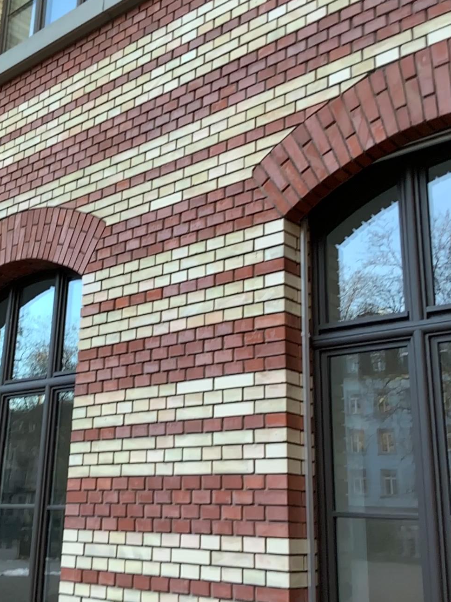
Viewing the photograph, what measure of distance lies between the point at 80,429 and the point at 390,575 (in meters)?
1.89

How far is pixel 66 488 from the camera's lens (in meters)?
4.33

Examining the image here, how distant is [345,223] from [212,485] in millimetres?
1522

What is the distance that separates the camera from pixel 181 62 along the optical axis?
4584mm

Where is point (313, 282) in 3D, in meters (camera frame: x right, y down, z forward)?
(0.49, -0.10, 4.15)

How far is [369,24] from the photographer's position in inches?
147

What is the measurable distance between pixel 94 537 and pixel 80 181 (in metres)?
2.27

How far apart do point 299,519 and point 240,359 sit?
0.83 m

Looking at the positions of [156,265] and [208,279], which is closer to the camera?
[208,279]

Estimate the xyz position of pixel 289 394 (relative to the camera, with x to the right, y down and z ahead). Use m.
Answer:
(0.30, 0.45, 3.58)

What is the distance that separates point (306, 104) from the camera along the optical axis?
152 inches

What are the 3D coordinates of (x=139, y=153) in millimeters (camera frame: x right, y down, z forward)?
(-541, -925, 4606)

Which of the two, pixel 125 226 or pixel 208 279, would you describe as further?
pixel 125 226

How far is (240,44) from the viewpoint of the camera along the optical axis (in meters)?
4.29

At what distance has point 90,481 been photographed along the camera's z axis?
4.22 m

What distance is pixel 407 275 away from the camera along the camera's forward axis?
11.7ft

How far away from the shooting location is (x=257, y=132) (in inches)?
158

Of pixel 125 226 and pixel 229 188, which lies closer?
pixel 229 188

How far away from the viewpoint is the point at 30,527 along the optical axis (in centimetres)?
474

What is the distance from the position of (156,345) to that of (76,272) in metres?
0.91

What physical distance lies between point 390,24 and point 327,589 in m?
2.81
